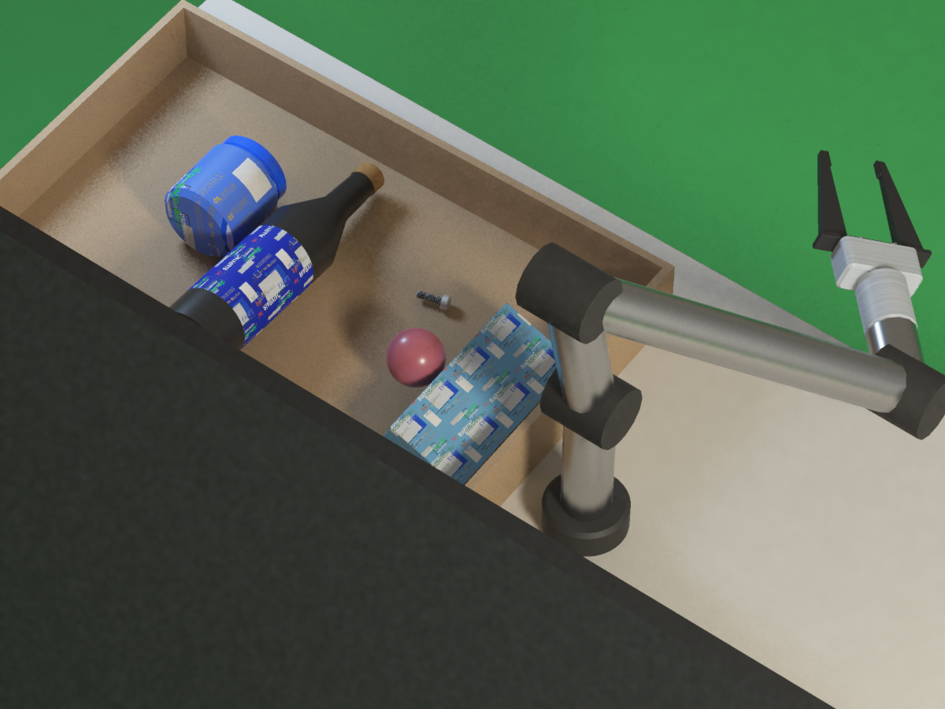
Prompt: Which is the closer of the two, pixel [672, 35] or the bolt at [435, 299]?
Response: The bolt at [435, 299]

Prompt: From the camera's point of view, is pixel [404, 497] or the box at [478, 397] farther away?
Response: The box at [478, 397]

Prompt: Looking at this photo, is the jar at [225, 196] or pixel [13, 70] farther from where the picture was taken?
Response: Pixel [13, 70]

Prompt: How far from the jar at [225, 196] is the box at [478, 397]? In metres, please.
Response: 0.33 meters

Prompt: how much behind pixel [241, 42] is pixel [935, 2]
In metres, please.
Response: 1.10 meters

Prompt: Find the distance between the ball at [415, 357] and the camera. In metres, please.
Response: 3.85 meters

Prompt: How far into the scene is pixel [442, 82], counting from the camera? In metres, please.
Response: 5.12 meters

